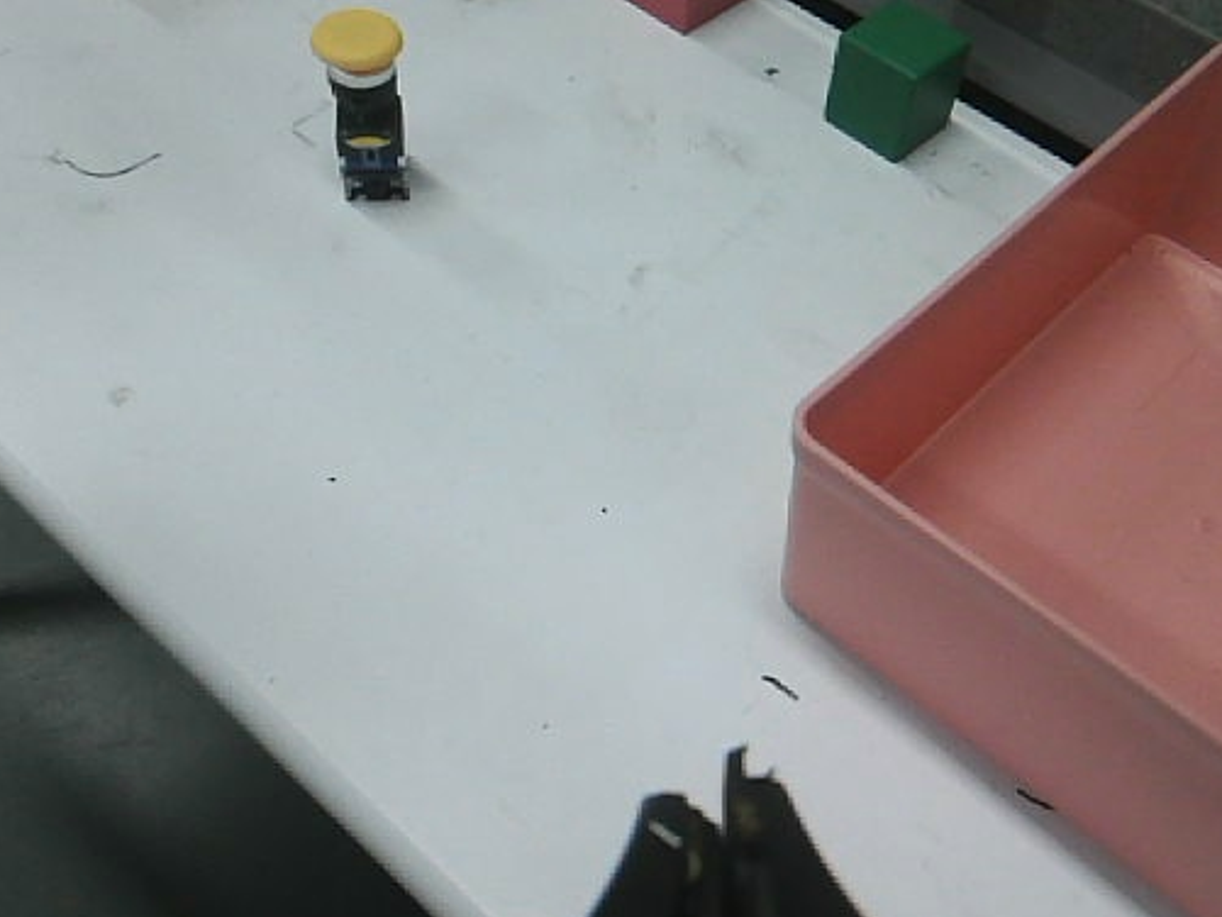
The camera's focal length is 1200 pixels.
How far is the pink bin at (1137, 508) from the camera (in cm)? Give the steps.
Real span ≈ 28.5 cm
Opposite edges: (1134, 123), (1134, 867)
Span in pixels = 867 - 123 = 744 px
Depth = focal length × real span / span in pixels = 1200 × 28.5 / 744 = 46.0 cm
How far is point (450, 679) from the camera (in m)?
0.43
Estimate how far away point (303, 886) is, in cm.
109.7
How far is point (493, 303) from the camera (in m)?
0.53
